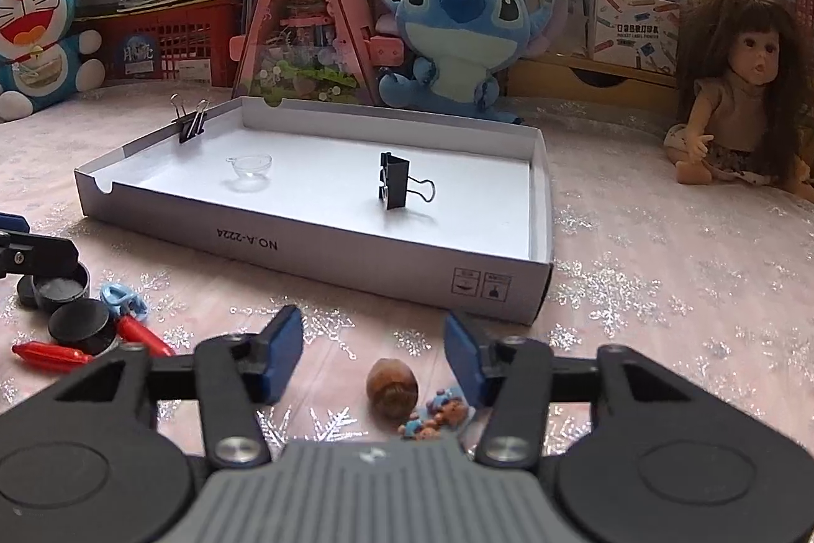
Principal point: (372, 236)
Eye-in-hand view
Operator: position of the small brown nut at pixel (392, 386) wrt camera, x right, y up, z backward, units millimetres?
Robot: (7, -66, -161)
Operator: Locate the binder clip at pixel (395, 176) in 3D relative to the camera. Output x, y, z in millimetres, where the axes are x right, y up, z backward.
Robot: (15, 19, -305)
